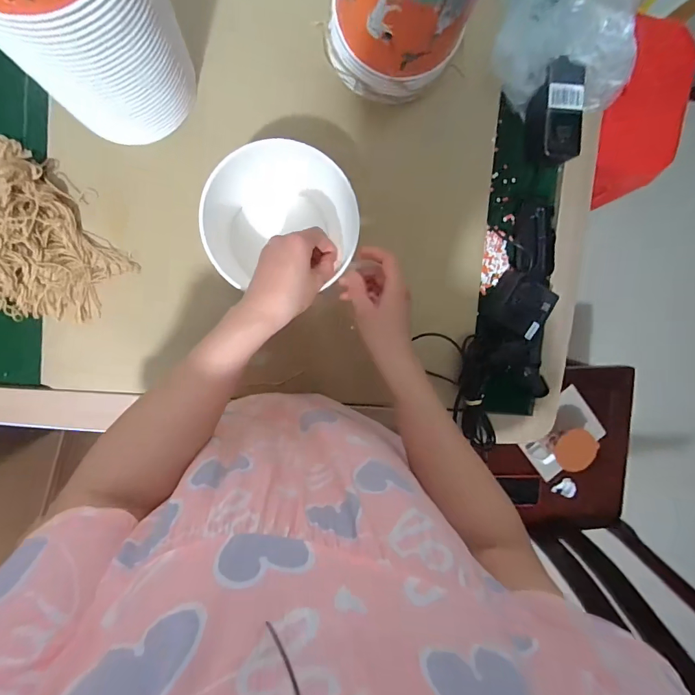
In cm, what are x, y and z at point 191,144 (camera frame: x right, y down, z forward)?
(-20.0, -26.0, 47.6)

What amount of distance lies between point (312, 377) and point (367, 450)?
0.220 meters

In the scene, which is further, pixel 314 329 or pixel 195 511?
pixel 314 329

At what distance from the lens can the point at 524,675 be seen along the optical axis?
8.64 inches

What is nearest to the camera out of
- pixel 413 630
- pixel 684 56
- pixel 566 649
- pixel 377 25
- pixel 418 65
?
pixel 413 630

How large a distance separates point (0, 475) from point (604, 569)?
1244 millimetres

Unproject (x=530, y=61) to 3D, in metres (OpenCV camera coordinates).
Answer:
(0.244, -0.386, 0.529)

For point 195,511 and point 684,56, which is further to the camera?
point 684,56

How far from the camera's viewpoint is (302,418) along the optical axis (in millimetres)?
437

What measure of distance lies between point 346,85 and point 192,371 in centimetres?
42.4

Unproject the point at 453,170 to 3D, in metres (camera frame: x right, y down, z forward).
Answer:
(0.149, -0.254, 0.562)

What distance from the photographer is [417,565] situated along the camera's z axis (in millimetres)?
259

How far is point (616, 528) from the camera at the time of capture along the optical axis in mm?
1077

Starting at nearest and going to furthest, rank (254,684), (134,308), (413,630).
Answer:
(254,684)
(413,630)
(134,308)

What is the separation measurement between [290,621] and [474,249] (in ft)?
1.701

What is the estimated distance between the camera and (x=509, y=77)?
546mm

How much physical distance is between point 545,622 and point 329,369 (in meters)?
0.367

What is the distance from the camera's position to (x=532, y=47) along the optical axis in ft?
1.722

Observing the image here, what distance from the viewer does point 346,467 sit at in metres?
0.335

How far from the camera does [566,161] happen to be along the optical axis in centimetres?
56.5

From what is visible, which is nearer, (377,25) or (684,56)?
(377,25)

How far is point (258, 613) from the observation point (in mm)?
214

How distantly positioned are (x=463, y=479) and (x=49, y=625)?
12.82 inches
